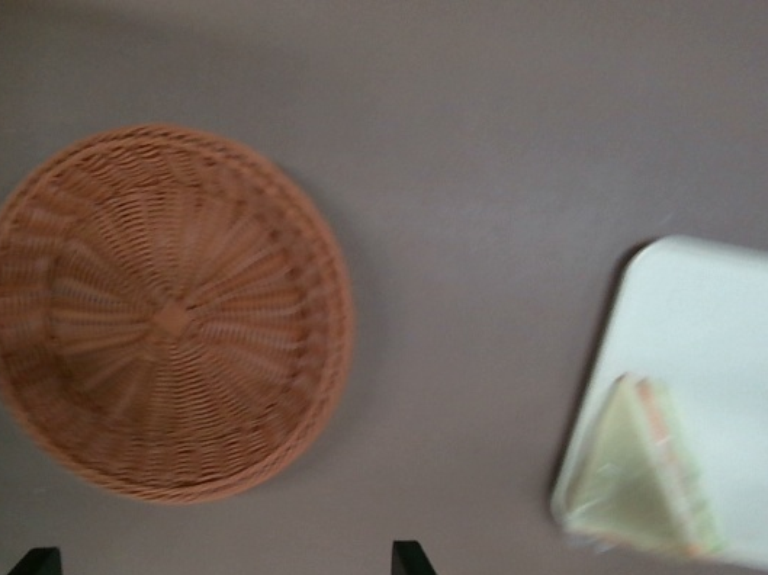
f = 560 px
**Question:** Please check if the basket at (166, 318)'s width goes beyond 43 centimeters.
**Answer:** Nope.

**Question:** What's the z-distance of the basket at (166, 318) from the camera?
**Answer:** I'd estimate 0.469 meters.

